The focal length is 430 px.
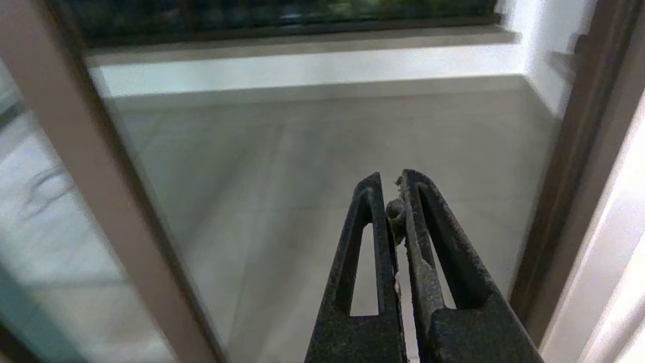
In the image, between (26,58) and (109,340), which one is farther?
(109,340)

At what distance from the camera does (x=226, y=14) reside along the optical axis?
7.927ft

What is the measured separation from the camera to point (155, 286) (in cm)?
72.7

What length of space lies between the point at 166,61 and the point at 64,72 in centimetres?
191.5

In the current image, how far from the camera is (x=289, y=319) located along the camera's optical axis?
1.210 metres

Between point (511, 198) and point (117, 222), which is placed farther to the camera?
point (511, 198)

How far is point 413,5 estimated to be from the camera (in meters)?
2.327

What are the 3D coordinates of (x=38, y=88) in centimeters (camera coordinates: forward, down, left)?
(50.9, -10.5, 32.0)

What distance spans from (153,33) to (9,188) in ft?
6.891

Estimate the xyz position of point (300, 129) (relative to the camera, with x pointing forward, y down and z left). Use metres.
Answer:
(1.908, -0.227, 0.094)

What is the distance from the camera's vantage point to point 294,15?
2.401 metres

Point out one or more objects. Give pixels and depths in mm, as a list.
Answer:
- door stile (69,157): 569 mm

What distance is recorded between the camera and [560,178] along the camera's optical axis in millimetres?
448

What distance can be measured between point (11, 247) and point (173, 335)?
0.306 metres

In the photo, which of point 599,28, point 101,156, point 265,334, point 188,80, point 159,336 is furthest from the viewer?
point 188,80

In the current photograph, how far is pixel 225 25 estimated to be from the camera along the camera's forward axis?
244.9 cm

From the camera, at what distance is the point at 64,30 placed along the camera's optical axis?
1.554 feet
